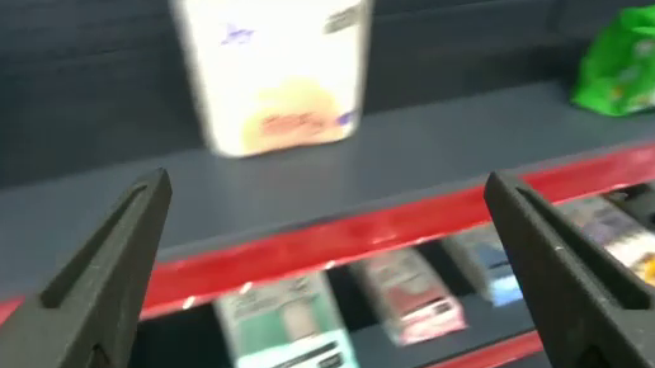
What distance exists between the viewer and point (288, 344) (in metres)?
0.622

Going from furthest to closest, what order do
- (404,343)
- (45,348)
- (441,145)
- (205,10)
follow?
(404,343), (441,145), (205,10), (45,348)

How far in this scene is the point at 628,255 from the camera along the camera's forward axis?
807 millimetres

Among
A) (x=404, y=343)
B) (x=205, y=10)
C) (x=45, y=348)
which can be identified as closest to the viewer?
(x=45, y=348)

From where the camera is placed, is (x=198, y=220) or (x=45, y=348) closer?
(x=45, y=348)

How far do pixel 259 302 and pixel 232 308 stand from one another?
4.2 cm

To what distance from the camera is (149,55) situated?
51.1 centimetres

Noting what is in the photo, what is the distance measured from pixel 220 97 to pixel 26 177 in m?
0.214

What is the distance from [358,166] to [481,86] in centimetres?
21.6

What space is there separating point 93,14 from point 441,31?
0.459 meters

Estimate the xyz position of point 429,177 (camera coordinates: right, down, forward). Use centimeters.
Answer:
(9.2, -0.6, 38.8)

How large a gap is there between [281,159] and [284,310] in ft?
1.039

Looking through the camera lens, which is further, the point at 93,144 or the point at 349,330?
the point at 349,330

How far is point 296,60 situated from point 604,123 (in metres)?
0.334

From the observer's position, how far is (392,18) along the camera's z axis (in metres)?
0.614

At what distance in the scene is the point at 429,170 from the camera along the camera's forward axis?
1.296 ft

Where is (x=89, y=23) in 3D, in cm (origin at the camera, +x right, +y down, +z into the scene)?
(-27.6, -18.6, 47.3)

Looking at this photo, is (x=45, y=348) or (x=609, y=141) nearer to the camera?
(x=45, y=348)

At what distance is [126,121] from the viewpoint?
0.468 metres

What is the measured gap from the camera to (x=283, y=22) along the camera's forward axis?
34.3 cm

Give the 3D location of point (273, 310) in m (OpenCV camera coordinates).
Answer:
(-0.084, 0.196, 0.638)

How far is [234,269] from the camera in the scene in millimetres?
328

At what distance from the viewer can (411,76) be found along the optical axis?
21.08 inches
